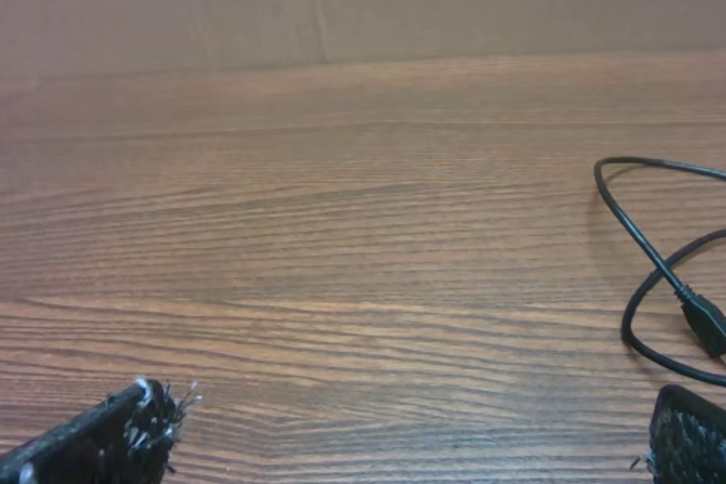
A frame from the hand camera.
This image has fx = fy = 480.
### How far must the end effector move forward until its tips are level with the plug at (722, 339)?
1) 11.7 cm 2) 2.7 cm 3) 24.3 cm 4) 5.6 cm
1)

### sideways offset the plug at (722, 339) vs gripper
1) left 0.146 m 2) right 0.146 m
2)

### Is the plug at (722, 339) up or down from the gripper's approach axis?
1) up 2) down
2)

